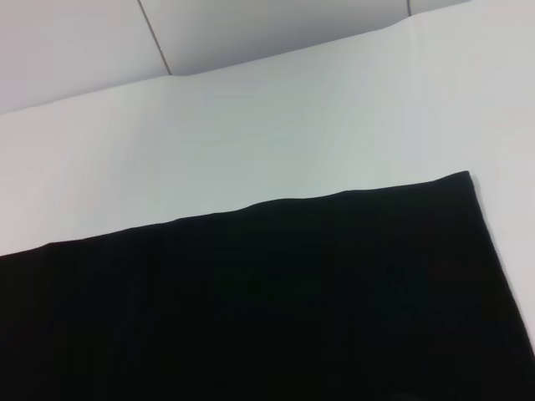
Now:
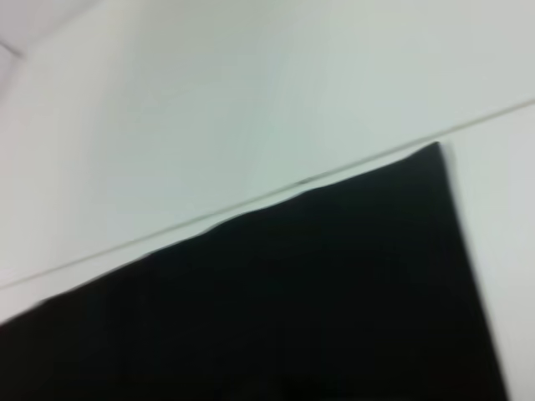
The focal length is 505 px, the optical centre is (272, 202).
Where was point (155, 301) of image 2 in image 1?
out of view
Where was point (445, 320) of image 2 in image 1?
out of view
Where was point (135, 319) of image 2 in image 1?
out of view
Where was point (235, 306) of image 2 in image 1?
out of view
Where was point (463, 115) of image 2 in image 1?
out of view
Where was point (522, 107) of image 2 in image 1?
out of view
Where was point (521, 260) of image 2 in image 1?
out of view
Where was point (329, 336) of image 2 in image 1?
out of view
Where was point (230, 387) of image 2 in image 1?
out of view
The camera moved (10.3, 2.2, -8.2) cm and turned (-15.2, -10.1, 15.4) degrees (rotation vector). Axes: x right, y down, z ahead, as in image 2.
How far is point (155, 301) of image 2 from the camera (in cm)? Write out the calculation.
Match in image 1: out of view, so can't triangulate
Depth: about 40.8 cm
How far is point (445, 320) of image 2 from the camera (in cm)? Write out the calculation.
Match in image 1: out of view, so can't triangulate
Depth: about 27.4 cm
